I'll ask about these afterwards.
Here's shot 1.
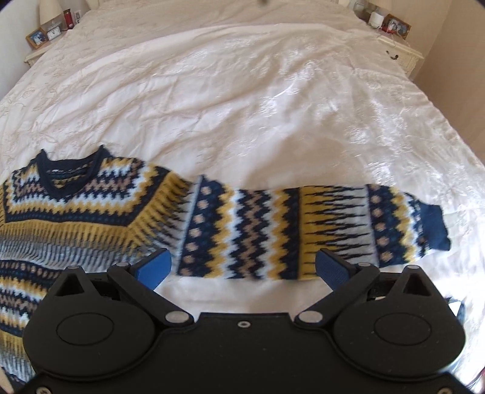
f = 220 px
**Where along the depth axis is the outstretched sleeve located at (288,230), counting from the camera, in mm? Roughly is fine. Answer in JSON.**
{"answer_mm": 256}

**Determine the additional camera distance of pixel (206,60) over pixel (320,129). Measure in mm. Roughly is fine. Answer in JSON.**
{"answer_mm": 100}

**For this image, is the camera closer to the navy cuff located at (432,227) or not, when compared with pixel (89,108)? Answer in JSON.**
{"answer": true}

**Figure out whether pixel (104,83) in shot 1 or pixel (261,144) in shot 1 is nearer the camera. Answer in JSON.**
{"answer": "pixel (261,144) in shot 1"}

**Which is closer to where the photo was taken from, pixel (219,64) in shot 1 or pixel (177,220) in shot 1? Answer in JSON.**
{"answer": "pixel (177,220) in shot 1"}

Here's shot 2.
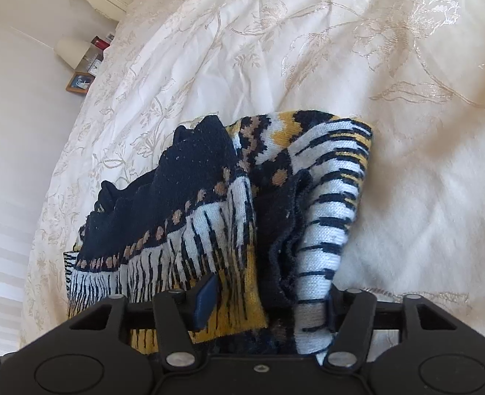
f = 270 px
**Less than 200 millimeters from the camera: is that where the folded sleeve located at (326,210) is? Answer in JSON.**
{"answer": true}

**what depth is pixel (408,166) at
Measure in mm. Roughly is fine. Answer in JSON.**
{"answer_mm": 117}

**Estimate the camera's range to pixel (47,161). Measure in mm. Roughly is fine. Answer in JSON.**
{"answer_mm": 1366}

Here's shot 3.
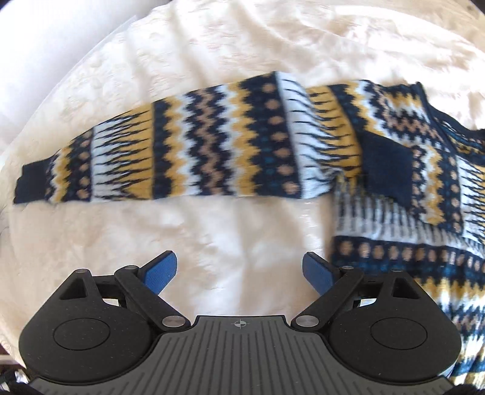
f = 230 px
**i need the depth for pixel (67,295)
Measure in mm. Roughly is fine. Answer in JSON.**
{"answer_mm": 65}

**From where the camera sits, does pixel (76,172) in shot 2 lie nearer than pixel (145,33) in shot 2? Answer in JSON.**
{"answer": true}

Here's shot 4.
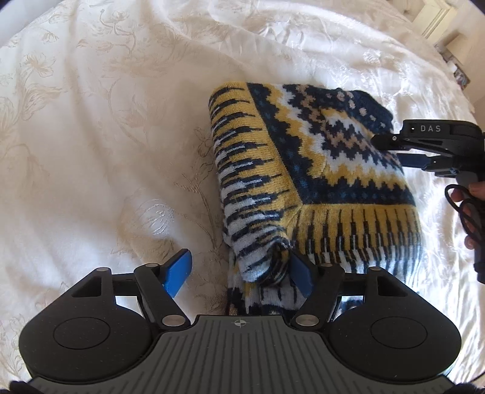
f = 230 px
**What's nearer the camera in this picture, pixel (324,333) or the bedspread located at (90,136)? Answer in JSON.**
{"answer": "pixel (324,333)"}

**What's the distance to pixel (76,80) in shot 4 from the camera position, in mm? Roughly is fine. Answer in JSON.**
{"answer_mm": 188}

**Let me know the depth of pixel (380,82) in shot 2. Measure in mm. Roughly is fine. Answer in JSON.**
{"answer_mm": 140}

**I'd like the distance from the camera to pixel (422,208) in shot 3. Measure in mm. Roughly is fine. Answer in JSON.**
{"answer_mm": 175}

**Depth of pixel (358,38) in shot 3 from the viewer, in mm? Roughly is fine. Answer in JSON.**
{"answer_mm": 262}

